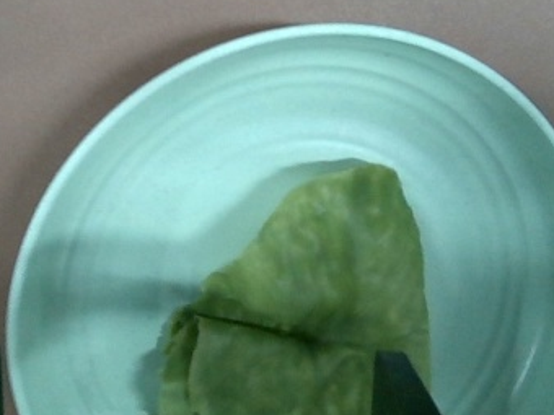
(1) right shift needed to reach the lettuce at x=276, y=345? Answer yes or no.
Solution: yes
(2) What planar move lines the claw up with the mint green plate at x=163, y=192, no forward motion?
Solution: left by 1.0 cm, then up by 4.2 cm
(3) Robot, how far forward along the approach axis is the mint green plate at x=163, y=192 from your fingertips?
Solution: ~4.3 cm
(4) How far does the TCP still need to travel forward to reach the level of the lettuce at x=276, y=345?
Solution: ~4.2 cm
